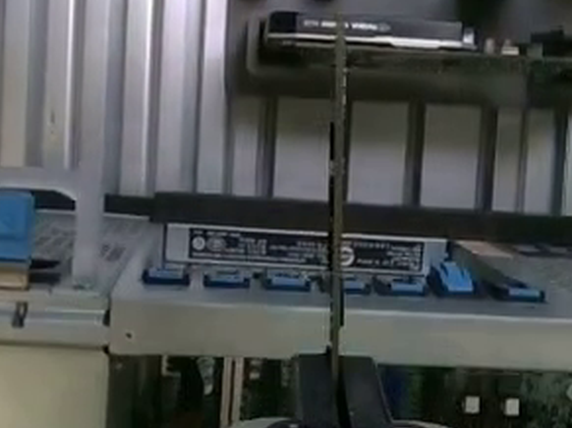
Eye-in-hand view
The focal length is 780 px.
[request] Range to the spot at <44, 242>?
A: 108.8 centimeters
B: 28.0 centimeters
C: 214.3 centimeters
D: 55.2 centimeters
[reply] B: 28.0 centimeters
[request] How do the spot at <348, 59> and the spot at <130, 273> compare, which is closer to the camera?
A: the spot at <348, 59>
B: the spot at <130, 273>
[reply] B: the spot at <130, 273>
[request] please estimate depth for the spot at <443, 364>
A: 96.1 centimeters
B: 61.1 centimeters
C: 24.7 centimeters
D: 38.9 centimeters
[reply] C: 24.7 centimeters
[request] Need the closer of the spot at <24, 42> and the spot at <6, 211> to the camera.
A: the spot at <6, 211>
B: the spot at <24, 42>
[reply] A: the spot at <6, 211>
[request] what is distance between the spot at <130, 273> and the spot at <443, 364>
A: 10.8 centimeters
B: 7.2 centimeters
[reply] A: 10.8 centimeters
